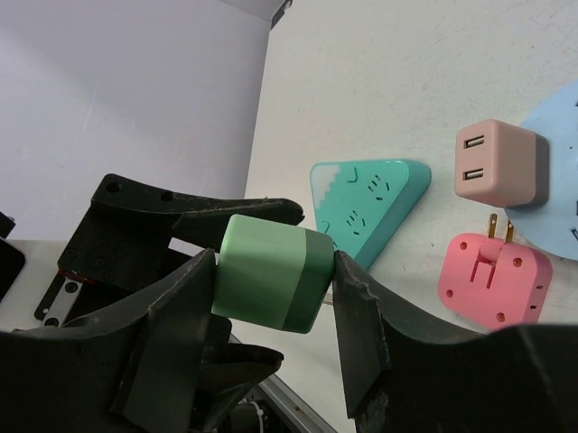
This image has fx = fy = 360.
Carrying the teal triangular power strip to the green plug means a horizontal move to the left in the frame.
the depth move for the teal triangular power strip to reach the green plug, relative to the camera, is closer
In image terms, the vertical direction the green plug must move to reach the teal triangular power strip is up.
